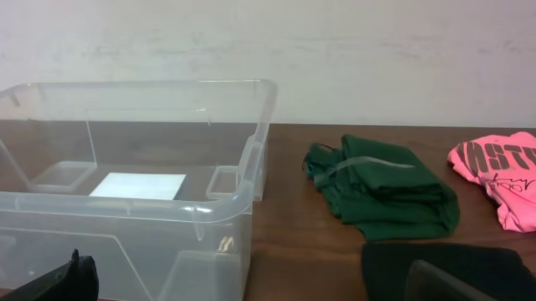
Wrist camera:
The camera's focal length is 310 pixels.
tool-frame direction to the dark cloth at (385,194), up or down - Down.
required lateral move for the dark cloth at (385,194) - Right.
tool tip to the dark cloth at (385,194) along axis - 0.22 metres.
